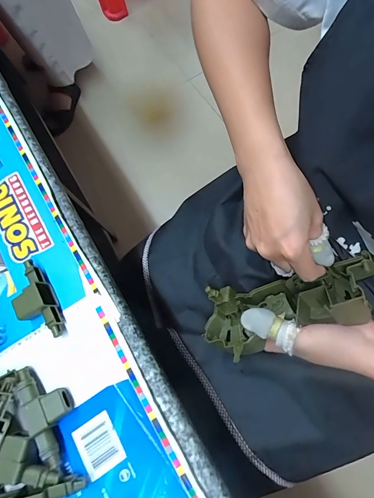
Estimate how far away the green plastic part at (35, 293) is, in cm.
24.5
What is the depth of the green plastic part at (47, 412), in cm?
21.8
